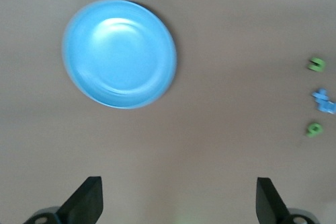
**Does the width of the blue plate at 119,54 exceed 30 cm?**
No

